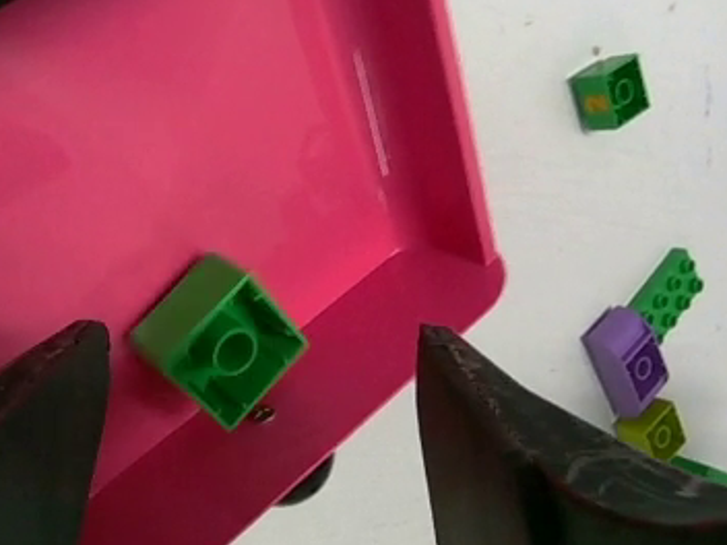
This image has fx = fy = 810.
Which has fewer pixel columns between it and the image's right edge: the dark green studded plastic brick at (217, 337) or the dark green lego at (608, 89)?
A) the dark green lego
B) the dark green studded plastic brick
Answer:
A
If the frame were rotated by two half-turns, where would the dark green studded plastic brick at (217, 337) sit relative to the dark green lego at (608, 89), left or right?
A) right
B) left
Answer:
B
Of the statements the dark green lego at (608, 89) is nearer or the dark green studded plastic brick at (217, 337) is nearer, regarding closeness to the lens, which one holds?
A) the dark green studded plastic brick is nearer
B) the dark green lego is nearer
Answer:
A
